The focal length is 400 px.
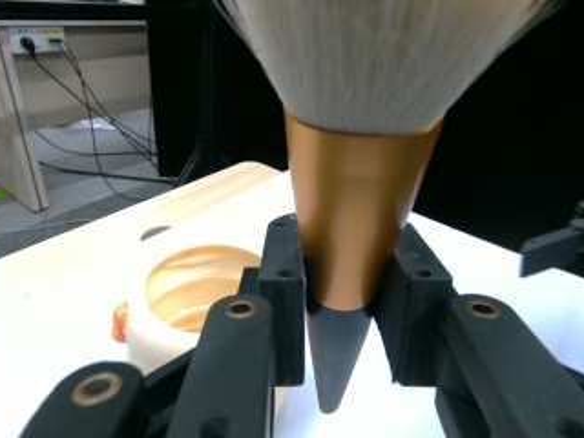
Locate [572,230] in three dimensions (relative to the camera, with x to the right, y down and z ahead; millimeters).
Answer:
(177, 7, 243)

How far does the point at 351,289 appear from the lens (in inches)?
3.40

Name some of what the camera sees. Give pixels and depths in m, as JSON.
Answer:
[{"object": "makeup brush", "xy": [356, 183], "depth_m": 0.065}]

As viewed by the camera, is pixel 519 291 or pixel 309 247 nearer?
pixel 309 247

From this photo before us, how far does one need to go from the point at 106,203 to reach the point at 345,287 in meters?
1.839

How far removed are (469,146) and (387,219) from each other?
941 millimetres

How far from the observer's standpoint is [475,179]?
93.1 cm

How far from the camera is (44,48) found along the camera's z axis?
138.2 centimetres

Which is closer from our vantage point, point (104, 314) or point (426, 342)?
point (426, 342)

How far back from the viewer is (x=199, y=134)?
1.463 metres

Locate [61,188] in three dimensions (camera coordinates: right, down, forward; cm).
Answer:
(-103.5, -13.5, 180.4)

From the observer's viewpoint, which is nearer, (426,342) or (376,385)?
(426,342)

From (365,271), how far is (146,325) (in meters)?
0.157

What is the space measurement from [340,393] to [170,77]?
146.1cm

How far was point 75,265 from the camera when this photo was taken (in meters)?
0.413

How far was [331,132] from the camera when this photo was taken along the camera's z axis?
60 mm

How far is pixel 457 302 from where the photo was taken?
0.071m

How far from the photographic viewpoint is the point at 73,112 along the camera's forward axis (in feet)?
5.186
